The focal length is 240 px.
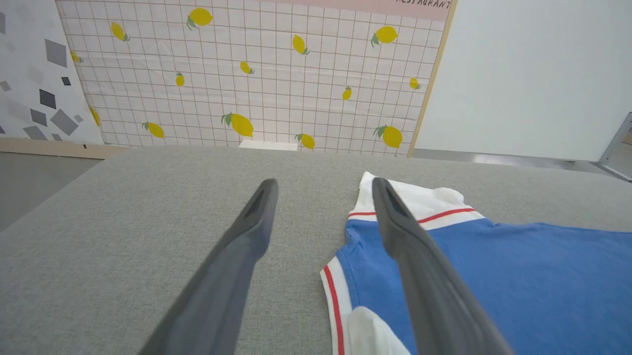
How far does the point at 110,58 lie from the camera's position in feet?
2.640

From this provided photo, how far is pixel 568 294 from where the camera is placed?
20.7 centimetres

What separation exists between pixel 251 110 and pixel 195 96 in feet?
0.684

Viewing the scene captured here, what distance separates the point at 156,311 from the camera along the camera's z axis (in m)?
0.184

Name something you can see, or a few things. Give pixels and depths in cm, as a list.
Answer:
- shirt (518, 276): 22.2 cm

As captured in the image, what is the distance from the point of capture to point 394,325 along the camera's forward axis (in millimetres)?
179

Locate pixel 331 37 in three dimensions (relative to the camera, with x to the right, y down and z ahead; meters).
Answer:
(0.054, -0.426, 0.777)

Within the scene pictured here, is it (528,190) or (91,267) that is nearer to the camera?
(91,267)

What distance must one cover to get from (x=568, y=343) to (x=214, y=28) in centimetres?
98.1

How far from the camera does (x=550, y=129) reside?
3.723 ft

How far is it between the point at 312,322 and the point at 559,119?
1.540 metres

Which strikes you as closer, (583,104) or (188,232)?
(188,232)

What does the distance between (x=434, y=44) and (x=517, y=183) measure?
591mm

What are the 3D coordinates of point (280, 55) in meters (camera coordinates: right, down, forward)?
(-0.116, -0.379, 0.805)

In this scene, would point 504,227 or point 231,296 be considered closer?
point 231,296

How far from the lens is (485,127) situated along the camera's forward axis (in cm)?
112.8

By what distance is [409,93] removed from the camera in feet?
2.869

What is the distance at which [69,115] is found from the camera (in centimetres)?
92.0
